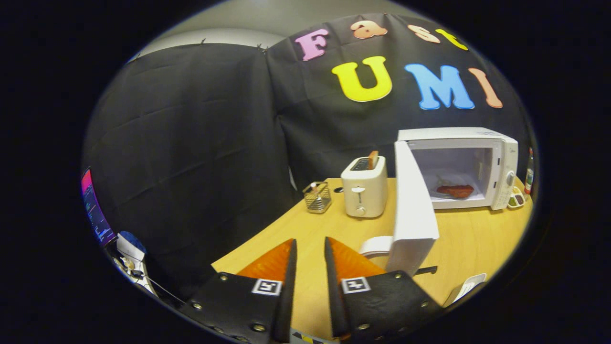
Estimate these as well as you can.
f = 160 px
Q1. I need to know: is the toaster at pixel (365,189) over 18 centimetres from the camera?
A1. yes

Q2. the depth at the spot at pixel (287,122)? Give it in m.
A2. It's 0.930 metres away.

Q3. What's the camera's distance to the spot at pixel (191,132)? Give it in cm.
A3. Around 55.9 centimetres.

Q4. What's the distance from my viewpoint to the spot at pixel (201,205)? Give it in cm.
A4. 62.6 centimetres or so.

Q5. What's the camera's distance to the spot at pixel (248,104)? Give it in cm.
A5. Somewhere near 76.0 centimetres.

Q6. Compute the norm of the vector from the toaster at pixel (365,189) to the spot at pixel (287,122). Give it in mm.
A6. 746 millimetres

